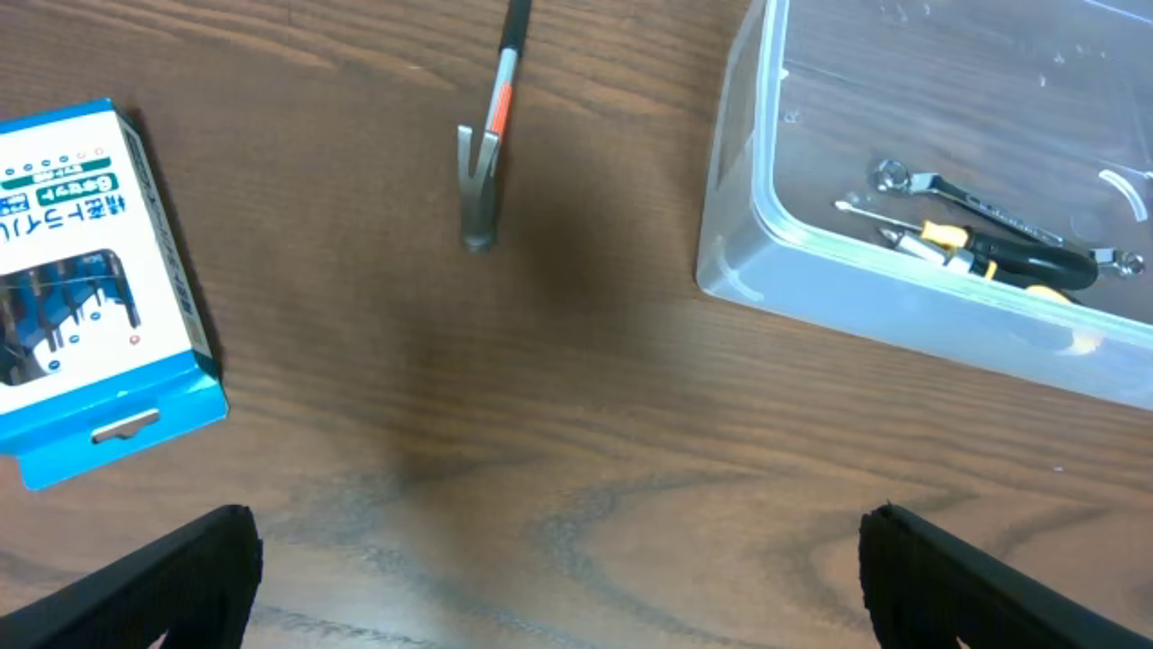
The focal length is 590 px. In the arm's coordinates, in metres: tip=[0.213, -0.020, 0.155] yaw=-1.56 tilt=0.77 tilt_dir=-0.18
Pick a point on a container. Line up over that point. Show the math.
Container: at (986, 91)
Where the gripper would land: (507, 515)
Offset right in the picture ≈ 0.290 m
Offset up in the picture ≈ 0.256 m
Picture right, in the arm's axes = (cos(yaw), sin(yaw)) = (cos(-1.56), sin(-1.56)) = (0.011, -1.000)
Picture up, in the arm's axes = (-sin(yaw), cos(yaw)) = (1.000, 0.011)
Move = offset right * picture right + offset up * picture up = 0.290 * (0.011, -1.000) + 0.256 * (1.000, 0.011) = (0.259, -0.287) m
New position = tip + move = (0.213, -0.020) + (0.259, -0.287) = (0.472, -0.307) m
Length of the move = sqrt(0.259^2 + (-0.287)^2) = 0.387 m
Lined up before the move (within 0.02 m)? 0.387 >= 0.02, so no
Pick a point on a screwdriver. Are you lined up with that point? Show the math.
Screwdriver: at (1058, 267)
Where the gripper would land: (507, 515)
Offset right in the picture ≈ 0.292 m
Offset up in the picture ≈ 0.129 m
Picture right, in the arm's axes = (cos(yaw), sin(yaw)) = (cos(-1.56), sin(-1.56)) = (0.011, -1.000)
Picture up, in the arm's axes = (-sin(yaw), cos(yaw)) = (1.000, 0.011)
Move = offset right * picture right + offset up * picture up = 0.292 * (0.011, -1.000) + 0.129 * (1.000, 0.011) = (0.132, -0.291) m
New position = tip + move = (0.213, -0.020) + (0.132, -0.291) = (0.345, -0.311) m
Length of the move = sqrt(0.132^2 + (-0.291)^2) = 0.320 m
Lined up (within 0.02 m)? 0.320 >= 0.02, so no
